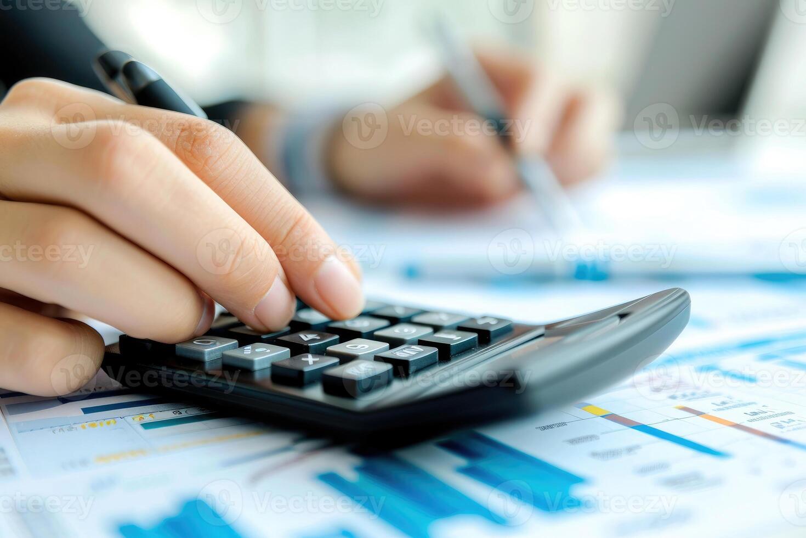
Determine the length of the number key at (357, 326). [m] Approximately 0.014 m.
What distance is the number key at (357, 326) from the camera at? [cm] About 20.8 cm.
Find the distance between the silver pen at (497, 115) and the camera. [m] It's 0.441 m away.
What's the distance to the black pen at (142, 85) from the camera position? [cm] Estimated at 23.4 cm.
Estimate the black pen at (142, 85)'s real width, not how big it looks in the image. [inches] It's about 0.4 in across.
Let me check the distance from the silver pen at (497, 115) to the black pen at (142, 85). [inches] Just about 9.4 in.
